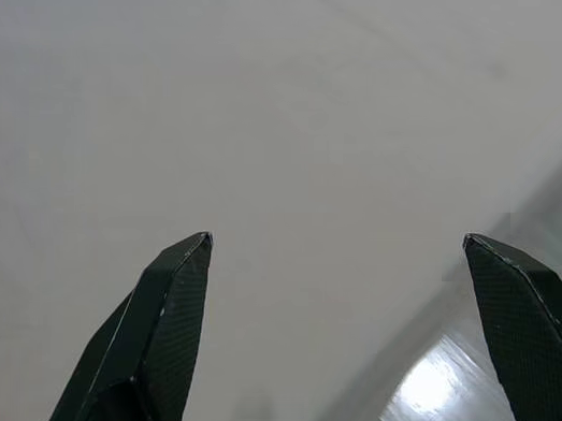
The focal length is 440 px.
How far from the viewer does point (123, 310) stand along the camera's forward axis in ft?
0.260

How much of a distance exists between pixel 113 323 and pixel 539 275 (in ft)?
0.260

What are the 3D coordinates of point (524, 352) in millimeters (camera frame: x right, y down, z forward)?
(46, 27, 81)

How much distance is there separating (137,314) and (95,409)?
0.055 ft

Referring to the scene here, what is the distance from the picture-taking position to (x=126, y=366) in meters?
0.069

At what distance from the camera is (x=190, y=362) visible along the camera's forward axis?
92mm

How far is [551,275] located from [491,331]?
0.072ft

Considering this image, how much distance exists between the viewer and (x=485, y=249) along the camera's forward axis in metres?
0.100

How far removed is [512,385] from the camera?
0.284 ft

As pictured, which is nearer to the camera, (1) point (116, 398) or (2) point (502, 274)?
(1) point (116, 398)

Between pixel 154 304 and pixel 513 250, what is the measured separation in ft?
0.251

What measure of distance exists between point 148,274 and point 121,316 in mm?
10

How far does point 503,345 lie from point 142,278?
0.247 ft

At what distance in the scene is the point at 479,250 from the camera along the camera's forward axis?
4.06 inches

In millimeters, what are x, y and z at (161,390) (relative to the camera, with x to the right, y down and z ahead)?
(-20, 31, 76)

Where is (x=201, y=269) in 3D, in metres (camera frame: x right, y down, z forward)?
(-0.018, 0.014, 0.103)

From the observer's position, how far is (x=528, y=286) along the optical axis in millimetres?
80

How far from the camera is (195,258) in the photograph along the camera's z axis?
9.8 centimetres

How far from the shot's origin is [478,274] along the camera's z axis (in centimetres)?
10.5
